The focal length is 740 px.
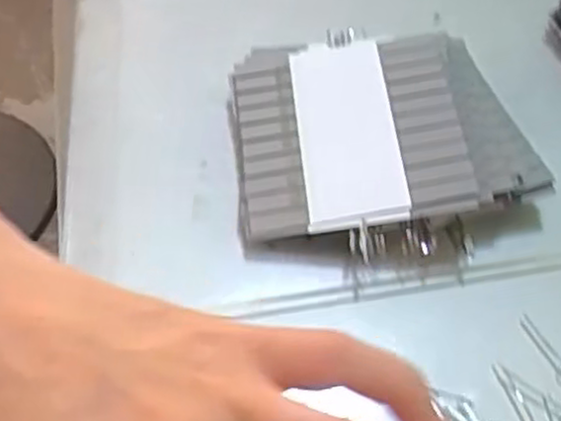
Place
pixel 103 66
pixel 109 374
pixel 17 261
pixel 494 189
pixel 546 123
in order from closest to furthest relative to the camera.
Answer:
1. pixel 109 374
2. pixel 17 261
3. pixel 494 189
4. pixel 546 123
5. pixel 103 66

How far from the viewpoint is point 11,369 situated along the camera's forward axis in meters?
0.177

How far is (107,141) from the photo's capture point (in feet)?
1.328

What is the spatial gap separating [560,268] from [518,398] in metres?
0.053

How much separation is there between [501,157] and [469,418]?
0.091 metres

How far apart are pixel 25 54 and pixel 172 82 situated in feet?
3.392

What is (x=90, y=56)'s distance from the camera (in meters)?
0.364

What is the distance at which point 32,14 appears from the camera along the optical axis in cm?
148.7

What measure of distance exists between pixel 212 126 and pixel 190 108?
0.016 m

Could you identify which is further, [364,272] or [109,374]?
[364,272]

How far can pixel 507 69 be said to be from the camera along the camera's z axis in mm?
328

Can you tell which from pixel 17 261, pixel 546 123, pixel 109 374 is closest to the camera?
pixel 109 374

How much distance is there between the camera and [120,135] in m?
0.405

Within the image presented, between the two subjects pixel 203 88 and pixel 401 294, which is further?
pixel 203 88

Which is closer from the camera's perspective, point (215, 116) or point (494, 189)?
point (494, 189)

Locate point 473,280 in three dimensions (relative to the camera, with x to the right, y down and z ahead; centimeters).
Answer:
(6.7, 2.4, 25.6)

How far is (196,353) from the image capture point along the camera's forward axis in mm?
189

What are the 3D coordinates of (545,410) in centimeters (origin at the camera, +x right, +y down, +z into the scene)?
(8.4, 6.3, 23.1)

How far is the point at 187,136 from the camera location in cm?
40.4

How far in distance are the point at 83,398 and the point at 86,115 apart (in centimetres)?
24.5

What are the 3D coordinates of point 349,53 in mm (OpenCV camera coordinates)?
(27, -62, 294)

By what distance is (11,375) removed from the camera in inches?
6.94

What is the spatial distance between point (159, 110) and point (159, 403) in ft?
0.802
